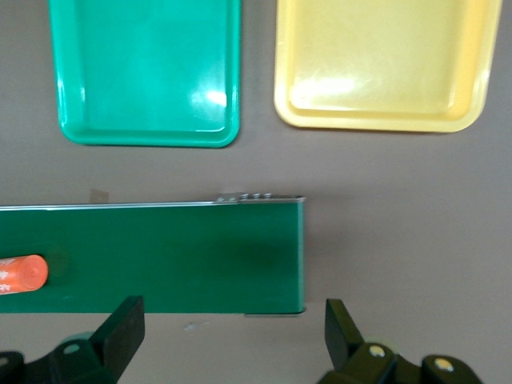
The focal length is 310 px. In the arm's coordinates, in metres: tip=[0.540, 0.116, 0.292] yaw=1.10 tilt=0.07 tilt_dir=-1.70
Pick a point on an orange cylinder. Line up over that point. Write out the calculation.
Orange cylinder: pixel (24, 274)
Going straight down, the gripper lands at: (260, 215)
Gap right in the image ≈ -0.300 m
Gap up in the image ≈ -0.071 m
Image right, in the arm's axes = (cos(yaw), sin(yaw)) = (cos(1.10), sin(1.10)) = (0.454, 0.891)
Image up, in the arm's axes = (-sin(yaw), cos(yaw)) = (-0.891, 0.454)
Move = gap right * image right + gap up * image up = -0.300 * (0.454, 0.891) + (-0.071) * (-0.891, 0.454) = (-0.073, -0.300) m
New position = tip + move = (0.540, 0.116) + (-0.073, -0.300) = (0.467, -0.184) m
Distance to move = sqrt((-0.073)^2 + (-0.300)^2) = 0.309 m
Lined up before the move (within 0.02 m)? 0.309 >= 0.02, so no
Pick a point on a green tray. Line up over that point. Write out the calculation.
Green tray: pixel (148, 68)
Going straight down, the gripper lands at: (260, 215)
Gap right in the image ≈ -0.158 m
Gap up in the image ≈ 0.197 m
Image right, in the arm's axes = (cos(yaw), sin(yaw)) = (cos(1.10), sin(1.10)) = (0.454, 0.891)
Image up, in the arm's axes = (-sin(yaw), cos(yaw)) = (-0.891, 0.454)
Move = gap right * image right + gap up * image up = -0.158 * (0.454, 0.891) + 0.197 * (-0.891, 0.454) = (-0.247, -0.051) m
New position = tip + move = (0.540, 0.116) + (-0.247, -0.051) = (0.293, 0.065) m
Distance to move = sqrt((-0.247)^2 + (-0.051)^2) = 0.252 m
Lined up before the move (within 0.02 m)? 0.252 >= 0.02, so no
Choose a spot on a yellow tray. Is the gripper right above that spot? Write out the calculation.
Yellow tray: pixel (363, 64)
Going straight down, the gripper lands at: (260, 215)
Gap right in the image ≈ 0.137 m
Gap up in the image ≈ 0.194 m
Image right, in the arm's axes = (cos(yaw), sin(yaw)) = (cos(1.10), sin(1.10)) = (0.454, 0.891)
Image up, in the arm's axes = (-sin(yaw), cos(yaw)) = (-0.891, 0.454)
Move = gap right * image right + gap up * image up = 0.137 * (0.454, 0.891) + 0.194 * (-0.891, 0.454) = (-0.111, 0.210) m
New position = tip + move = (0.540, 0.116) + (-0.111, 0.210) = (0.429, 0.326) m
Distance to move = sqrt((-0.111)^2 + 0.210^2) = 0.238 m
Lined up (within 0.02 m)? 0.238 >= 0.02, so no
